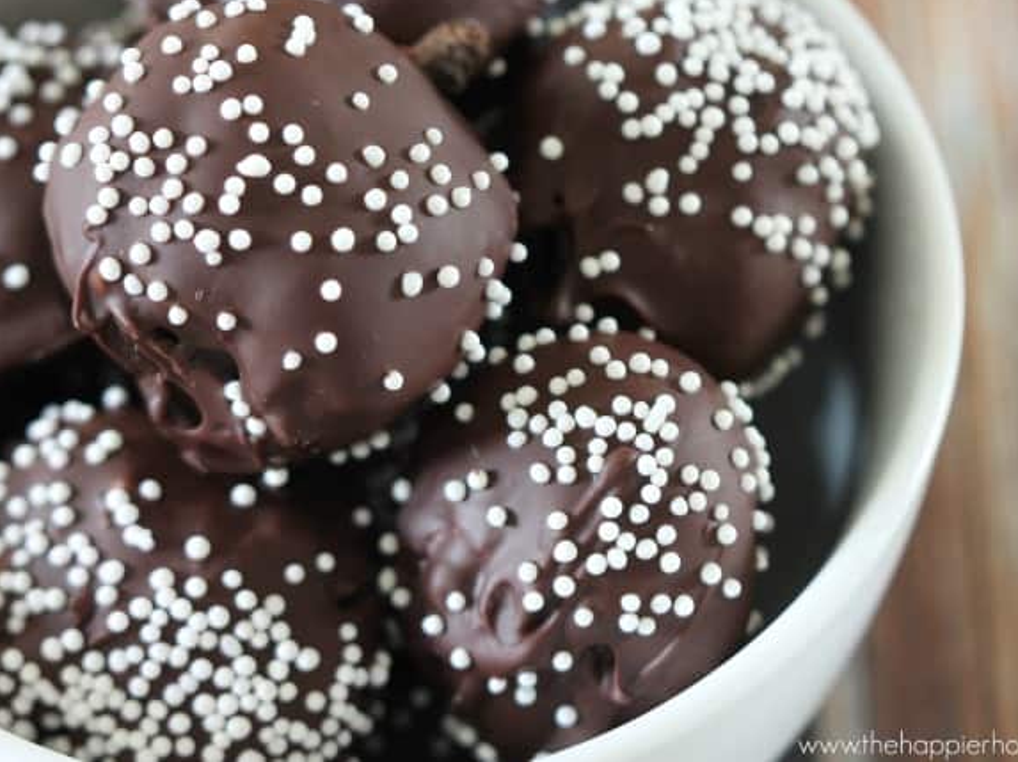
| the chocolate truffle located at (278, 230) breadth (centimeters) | 3 |
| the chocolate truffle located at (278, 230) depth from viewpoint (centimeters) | 16 |
